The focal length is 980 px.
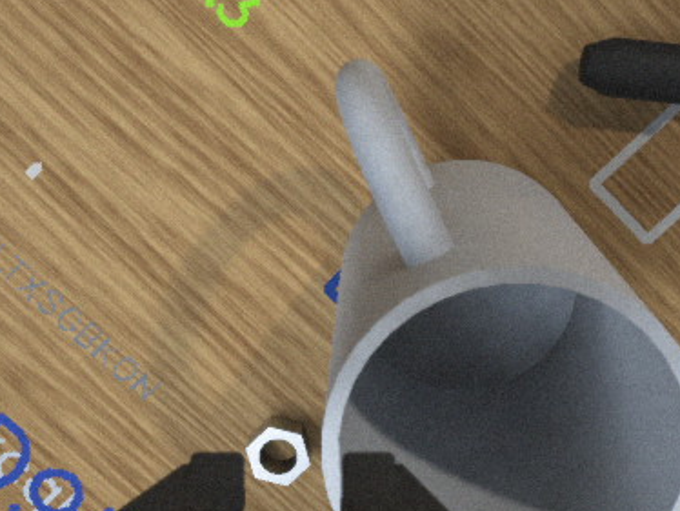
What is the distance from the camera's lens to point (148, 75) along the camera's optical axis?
25.7 centimetres

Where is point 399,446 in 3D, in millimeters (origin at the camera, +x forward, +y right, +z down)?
(227, 14, 44)

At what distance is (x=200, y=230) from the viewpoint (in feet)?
0.880

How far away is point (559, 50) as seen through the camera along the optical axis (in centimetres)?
25.2

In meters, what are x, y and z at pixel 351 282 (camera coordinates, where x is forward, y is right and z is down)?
(0.212, 0.003, 0.006)

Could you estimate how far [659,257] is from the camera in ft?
0.872

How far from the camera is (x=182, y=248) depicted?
27.0 centimetres

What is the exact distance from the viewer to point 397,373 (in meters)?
0.270

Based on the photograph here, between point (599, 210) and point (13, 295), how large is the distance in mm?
163

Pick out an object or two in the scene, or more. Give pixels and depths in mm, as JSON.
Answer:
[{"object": "nut", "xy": [270, 464], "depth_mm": 282}, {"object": "mug", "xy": [506, 366], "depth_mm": 271}, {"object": "plug", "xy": [659, 71], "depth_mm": 238}]

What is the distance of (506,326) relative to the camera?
268mm

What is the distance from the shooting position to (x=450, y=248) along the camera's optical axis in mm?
179
